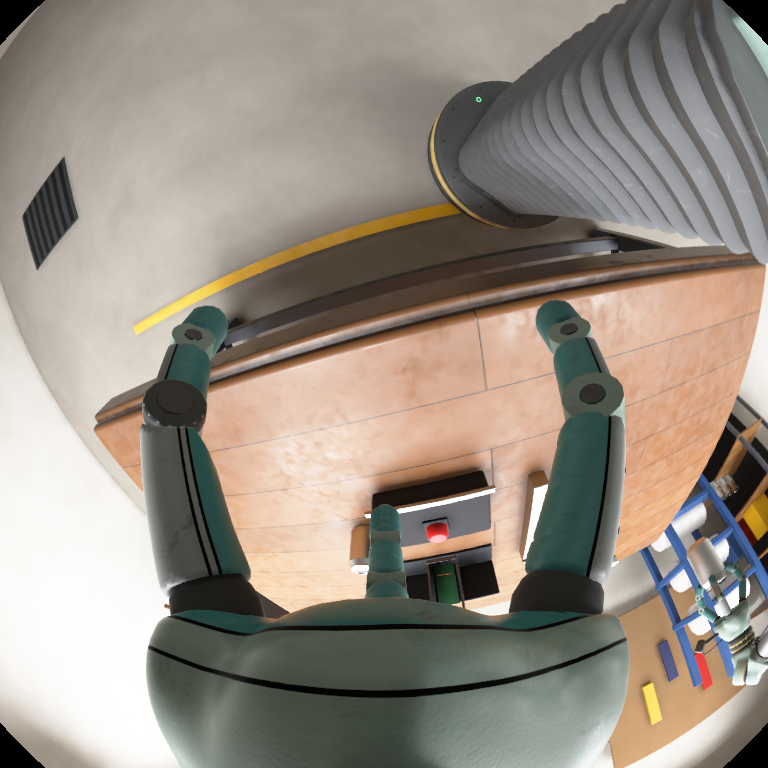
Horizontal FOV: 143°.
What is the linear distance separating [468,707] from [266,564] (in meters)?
1.074

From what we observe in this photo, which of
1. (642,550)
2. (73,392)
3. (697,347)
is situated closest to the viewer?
(697,347)

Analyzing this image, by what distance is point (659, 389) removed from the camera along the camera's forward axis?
0.502m

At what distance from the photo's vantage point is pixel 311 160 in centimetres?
95.2

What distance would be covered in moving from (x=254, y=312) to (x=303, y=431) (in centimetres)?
95.2

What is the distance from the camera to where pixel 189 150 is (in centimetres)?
86.3

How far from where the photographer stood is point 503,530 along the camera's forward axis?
0.734 meters

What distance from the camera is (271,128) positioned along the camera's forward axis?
863mm

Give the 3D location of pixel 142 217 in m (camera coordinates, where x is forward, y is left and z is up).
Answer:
(0.988, 1.139, 0.785)

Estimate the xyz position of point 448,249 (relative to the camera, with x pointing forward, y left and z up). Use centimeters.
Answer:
(115.3, -26.2, 54.5)

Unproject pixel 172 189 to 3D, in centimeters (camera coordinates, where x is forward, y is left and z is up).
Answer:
(94.5, 93.5, 86.0)

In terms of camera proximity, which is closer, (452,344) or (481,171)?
(452,344)

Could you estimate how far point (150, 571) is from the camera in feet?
6.596

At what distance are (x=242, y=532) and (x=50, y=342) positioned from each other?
219.7cm

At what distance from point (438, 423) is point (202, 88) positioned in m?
1.592

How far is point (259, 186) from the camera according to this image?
3.256ft

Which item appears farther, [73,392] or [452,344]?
[73,392]

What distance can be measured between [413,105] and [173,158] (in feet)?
3.403

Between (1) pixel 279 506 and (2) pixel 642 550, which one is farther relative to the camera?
(2) pixel 642 550

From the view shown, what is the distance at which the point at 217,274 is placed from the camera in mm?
1175

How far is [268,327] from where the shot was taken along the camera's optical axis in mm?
1110

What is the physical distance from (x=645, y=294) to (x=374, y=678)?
0.628 meters

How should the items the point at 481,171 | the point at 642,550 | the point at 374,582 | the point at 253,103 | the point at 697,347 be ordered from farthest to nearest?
the point at 642,550, the point at 253,103, the point at 481,171, the point at 697,347, the point at 374,582
